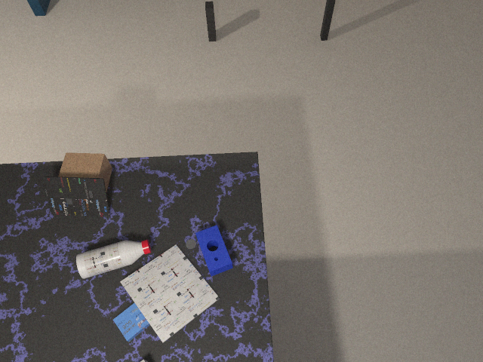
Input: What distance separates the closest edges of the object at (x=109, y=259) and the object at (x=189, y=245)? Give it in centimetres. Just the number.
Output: 7.7
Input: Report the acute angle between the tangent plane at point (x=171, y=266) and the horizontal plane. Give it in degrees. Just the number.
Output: 10
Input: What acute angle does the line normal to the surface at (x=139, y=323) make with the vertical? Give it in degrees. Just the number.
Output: 1
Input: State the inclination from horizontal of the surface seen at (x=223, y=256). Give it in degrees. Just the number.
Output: 0
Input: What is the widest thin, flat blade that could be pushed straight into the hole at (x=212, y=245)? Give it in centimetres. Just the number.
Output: 2.5
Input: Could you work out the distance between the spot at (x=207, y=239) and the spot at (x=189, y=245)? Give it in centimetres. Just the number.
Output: 5.5
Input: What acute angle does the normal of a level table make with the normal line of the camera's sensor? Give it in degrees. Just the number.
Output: 30
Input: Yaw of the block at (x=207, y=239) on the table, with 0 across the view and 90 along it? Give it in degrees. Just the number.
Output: 68
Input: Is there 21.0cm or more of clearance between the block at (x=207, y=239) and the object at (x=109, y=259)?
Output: no
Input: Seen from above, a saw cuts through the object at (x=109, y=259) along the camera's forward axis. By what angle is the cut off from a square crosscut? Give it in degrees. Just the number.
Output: 18
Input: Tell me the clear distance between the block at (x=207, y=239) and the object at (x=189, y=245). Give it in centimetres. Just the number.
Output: 0.5
